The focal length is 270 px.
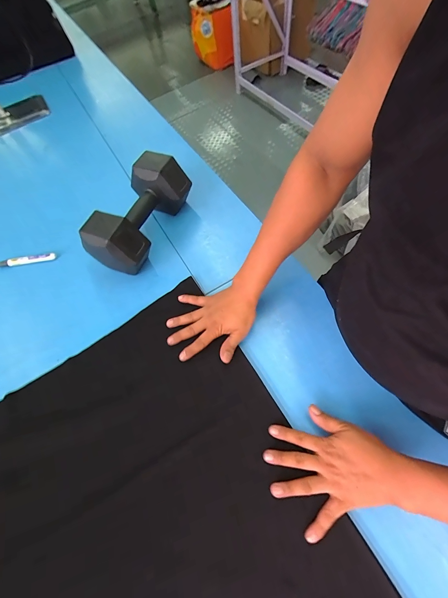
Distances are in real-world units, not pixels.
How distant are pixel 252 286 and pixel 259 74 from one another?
243.7cm

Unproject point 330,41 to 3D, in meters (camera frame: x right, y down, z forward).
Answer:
(0.650, -1.570, 1.640)

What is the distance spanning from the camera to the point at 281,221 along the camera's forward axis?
16.72 inches

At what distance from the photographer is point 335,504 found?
35.3cm

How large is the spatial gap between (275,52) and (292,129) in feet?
2.136

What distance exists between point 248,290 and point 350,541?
382mm

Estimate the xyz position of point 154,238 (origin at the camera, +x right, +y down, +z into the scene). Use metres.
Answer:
(-0.154, -0.134, 0.594)

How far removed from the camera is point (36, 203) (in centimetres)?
130.7

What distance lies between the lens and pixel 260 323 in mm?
508

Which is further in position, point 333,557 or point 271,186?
point 271,186

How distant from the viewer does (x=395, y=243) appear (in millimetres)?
257

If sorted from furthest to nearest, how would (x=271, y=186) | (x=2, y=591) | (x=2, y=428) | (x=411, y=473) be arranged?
(x=271, y=186) → (x=2, y=428) → (x=2, y=591) → (x=411, y=473)

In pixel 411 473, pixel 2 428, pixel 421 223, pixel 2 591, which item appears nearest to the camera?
pixel 421 223

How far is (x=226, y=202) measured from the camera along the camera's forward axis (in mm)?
671

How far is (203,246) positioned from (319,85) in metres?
2.371

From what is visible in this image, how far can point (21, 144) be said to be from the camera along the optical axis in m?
1.046

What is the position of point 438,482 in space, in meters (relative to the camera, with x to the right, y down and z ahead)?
(0.237, 0.203, 0.297)

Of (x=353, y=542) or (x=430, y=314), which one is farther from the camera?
(x=353, y=542)

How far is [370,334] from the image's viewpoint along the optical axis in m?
0.322

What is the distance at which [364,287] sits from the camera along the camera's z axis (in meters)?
0.317

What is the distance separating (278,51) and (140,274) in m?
2.421

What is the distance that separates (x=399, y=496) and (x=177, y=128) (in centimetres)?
253.1

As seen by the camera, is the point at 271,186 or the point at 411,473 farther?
the point at 271,186
